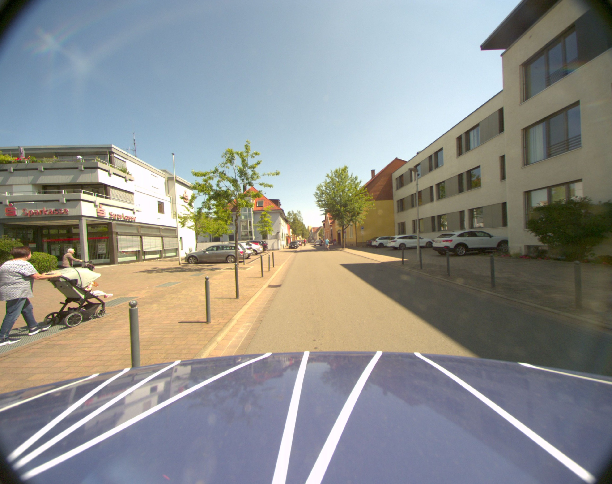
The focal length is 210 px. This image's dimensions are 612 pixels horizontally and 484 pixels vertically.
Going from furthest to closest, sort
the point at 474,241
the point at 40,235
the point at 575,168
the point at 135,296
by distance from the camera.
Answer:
the point at 40,235 > the point at 474,241 > the point at 575,168 > the point at 135,296

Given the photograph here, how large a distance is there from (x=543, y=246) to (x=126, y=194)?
27363 millimetres

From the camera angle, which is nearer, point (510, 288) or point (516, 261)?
point (510, 288)

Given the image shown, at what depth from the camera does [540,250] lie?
11297 mm

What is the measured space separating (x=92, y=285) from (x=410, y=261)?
13.9 meters

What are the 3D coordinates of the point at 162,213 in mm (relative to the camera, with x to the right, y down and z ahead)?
(-15754, -3352, 23418)

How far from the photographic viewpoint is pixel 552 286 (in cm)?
601

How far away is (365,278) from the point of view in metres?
8.56

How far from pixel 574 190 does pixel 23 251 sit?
1005 inches

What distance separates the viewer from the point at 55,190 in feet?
55.7

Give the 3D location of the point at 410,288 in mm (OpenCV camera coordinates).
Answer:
(3307, 1401, 6873)

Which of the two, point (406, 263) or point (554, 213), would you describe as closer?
point (554, 213)

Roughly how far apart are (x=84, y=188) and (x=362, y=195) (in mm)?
28542

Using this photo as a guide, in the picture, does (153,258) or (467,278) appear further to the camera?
(153,258)

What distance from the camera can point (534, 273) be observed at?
7.77 meters

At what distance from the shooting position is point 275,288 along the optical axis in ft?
26.6

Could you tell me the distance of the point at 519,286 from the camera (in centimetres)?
627

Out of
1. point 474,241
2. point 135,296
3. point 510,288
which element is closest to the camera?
point 510,288

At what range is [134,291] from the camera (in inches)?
311

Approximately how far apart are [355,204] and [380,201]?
7.31 m

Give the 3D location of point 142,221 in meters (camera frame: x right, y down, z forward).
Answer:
(-14.87, -2.11, 19.44)

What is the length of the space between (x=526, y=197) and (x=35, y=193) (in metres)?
31.5

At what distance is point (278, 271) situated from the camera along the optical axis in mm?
12007
